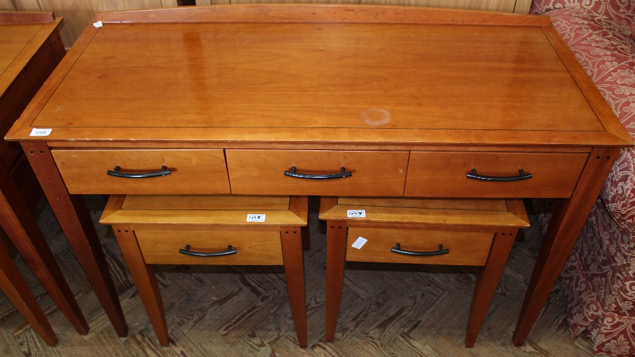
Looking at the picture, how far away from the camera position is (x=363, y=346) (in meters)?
1.41

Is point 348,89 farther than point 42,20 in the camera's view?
No

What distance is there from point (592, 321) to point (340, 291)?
2.22 ft

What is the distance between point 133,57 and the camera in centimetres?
120

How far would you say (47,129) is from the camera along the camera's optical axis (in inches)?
38.9

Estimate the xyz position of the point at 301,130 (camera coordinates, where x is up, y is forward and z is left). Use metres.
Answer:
(0.09, 0.98, 0.03)

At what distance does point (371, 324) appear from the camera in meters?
1.46

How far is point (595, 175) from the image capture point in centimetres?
102

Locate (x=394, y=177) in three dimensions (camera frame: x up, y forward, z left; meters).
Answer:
(0.00, 1.04, -0.16)

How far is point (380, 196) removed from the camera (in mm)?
1144

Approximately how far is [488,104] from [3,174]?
40.0 inches

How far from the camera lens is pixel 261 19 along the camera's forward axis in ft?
4.33

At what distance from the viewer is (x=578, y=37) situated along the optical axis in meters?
1.31

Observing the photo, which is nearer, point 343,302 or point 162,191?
point 162,191

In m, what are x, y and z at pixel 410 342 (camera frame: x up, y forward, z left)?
(-0.45, 1.42, -0.26)

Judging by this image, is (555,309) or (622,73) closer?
(622,73)

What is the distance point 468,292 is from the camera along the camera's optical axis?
1.54 metres

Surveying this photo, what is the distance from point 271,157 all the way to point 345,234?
0.27 m

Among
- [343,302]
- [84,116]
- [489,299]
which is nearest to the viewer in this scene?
[84,116]

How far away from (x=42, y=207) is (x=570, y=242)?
5.43 ft

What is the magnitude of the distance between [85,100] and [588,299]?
132 cm

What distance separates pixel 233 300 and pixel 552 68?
1.06m

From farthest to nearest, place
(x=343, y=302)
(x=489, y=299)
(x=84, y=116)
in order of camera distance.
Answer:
1. (x=343, y=302)
2. (x=489, y=299)
3. (x=84, y=116)
